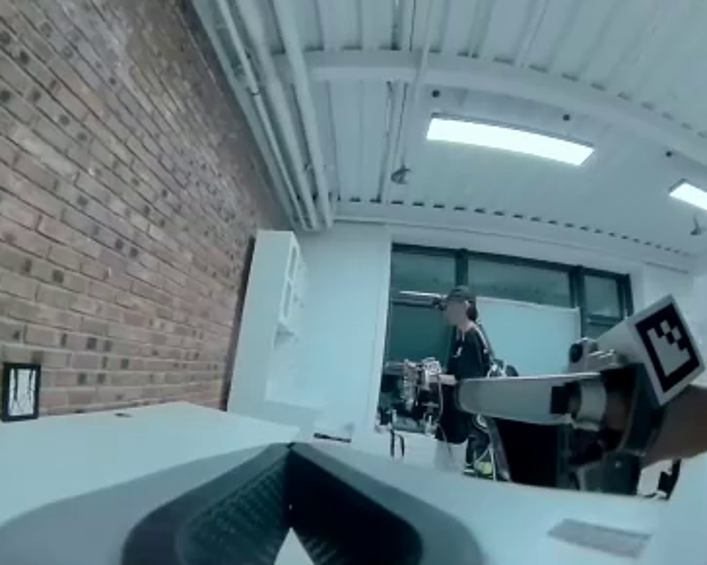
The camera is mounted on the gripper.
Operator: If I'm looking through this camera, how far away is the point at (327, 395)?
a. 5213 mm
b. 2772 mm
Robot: b. 2772 mm
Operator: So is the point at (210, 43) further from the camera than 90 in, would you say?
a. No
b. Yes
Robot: a. No
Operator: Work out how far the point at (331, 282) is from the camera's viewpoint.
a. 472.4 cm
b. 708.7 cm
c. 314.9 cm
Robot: c. 314.9 cm
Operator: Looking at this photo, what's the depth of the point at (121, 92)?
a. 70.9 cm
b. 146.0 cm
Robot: a. 70.9 cm
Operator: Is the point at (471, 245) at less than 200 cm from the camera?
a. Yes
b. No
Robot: b. No
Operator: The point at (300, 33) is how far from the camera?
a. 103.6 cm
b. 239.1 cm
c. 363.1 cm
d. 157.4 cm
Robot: d. 157.4 cm
